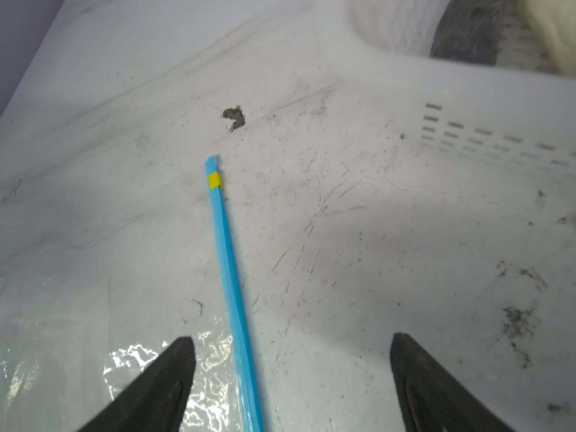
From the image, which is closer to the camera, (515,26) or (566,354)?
(566,354)

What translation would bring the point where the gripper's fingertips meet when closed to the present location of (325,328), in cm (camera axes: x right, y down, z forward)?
(2.5, 2.1, 6.5)

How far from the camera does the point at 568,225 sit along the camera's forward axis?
0.13 meters

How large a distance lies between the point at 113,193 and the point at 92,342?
0.460ft

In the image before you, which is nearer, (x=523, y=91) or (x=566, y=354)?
(x=523, y=91)

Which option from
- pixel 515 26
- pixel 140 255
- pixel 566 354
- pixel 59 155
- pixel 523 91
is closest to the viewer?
pixel 523 91

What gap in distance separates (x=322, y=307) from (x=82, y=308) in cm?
24.0

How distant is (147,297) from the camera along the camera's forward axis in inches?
8.59

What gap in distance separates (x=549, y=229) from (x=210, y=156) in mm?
251

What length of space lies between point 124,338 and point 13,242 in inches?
9.67

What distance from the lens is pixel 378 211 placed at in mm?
168

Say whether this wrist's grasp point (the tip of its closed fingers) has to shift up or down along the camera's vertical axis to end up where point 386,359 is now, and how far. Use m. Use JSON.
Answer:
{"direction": "down", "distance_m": 0.032}

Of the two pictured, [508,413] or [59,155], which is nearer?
[508,413]

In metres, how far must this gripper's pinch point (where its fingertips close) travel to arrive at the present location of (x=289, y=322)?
0.08

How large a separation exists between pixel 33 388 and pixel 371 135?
37.6 centimetres

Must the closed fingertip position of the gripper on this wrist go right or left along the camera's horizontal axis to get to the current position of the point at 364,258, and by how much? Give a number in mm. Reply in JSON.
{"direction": "right", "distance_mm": 52}

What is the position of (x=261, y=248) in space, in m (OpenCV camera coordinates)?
(-0.020, 0.024, 0.191)

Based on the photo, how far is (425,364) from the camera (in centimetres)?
7.5

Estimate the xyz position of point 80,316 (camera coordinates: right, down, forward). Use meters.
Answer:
(-0.202, 0.091, 0.241)

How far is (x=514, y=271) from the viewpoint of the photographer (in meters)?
0.13

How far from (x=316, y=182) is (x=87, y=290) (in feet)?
0.82

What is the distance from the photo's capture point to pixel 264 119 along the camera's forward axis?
224 millimetres

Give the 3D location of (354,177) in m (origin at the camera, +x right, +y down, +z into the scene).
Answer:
(0.050, -0.027, 0.180)

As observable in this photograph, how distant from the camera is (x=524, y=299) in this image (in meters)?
0.13

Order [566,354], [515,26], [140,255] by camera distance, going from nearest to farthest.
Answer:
1. [566,354]
2. [515,26]
3. [140,255]

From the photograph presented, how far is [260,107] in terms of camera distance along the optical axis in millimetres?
229

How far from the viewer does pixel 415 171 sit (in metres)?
0.17
